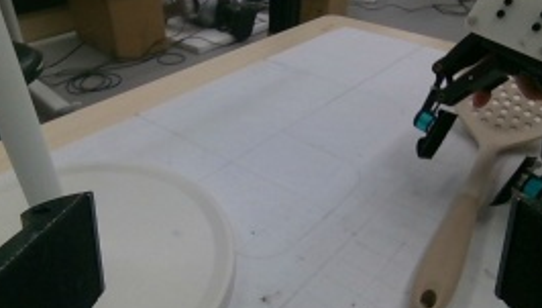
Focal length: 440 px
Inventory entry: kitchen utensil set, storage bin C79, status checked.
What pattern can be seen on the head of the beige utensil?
The head of the utensil has a pattern of multiple holes.
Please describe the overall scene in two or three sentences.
A wooden-edged table covered with a white surface holds a round, pale, plate-like object on the left and a beige perforated utensil on the right. Dark gripper parts appear at the lower corners, and another robotic gripper is near the utensil. Cables and assorted equipment are visible on the floor in the background.
Does pixel 335,56 appear deeper in the image than the spoon @ 449,251? Answer in JSON.
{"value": true}
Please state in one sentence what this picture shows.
The picture shows a table with a white covering, on which there are a round pale object and a beige perforated utensil, with parts of robotic grippers in view.
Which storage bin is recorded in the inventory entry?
Storage bin C79.
